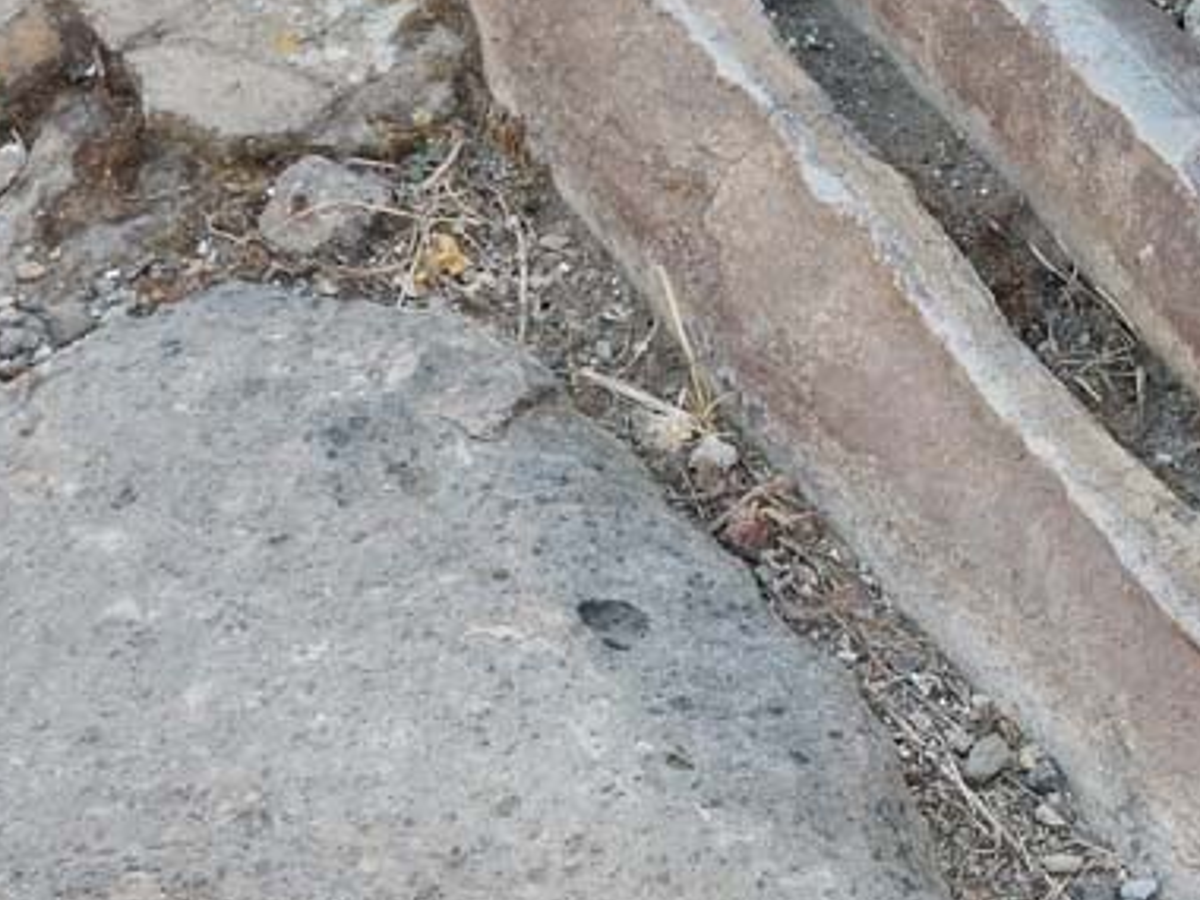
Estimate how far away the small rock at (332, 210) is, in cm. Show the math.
Edges: (260, 208), (391, 208)
True size: about 5.5 cm
Size in the image = 391 - 260 = 131 px
Focal length: about 6620 px
Distance = focal length * true size / size in the image = 6620 * 5.5 / 131 = 277.9 cm
